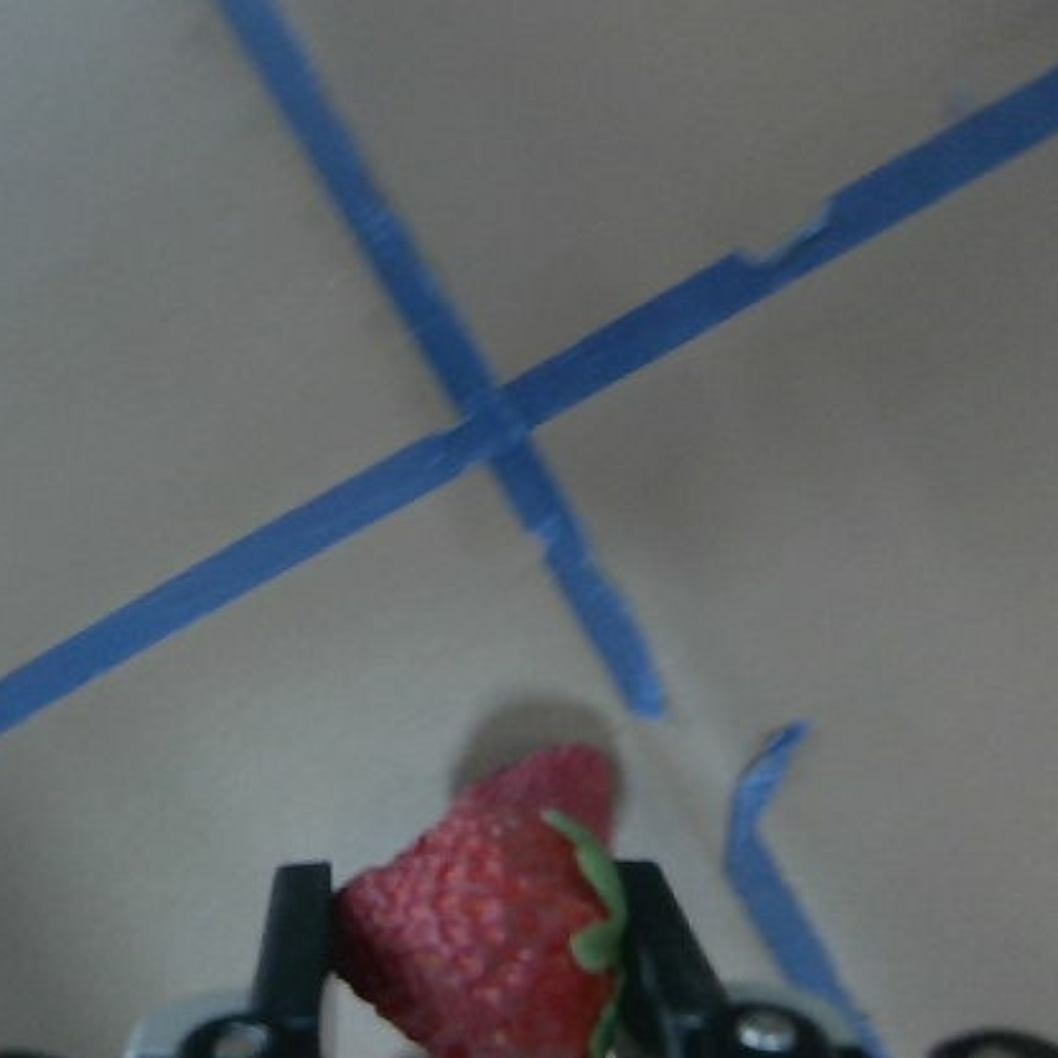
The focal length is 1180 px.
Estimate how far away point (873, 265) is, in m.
0.205
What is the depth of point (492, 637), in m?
0.226
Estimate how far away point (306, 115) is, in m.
0.219
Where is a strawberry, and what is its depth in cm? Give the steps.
Pixel: (479, 939)
Opposite edges: (336, 918), (621, 918)
Size in pixels = 621 - 336 = 285 px
True size ≈ 3.4 cm
Distance from the camera = focal length · true size / size in pixels = 1180 · 3.4 / 285 = 14.1 cm
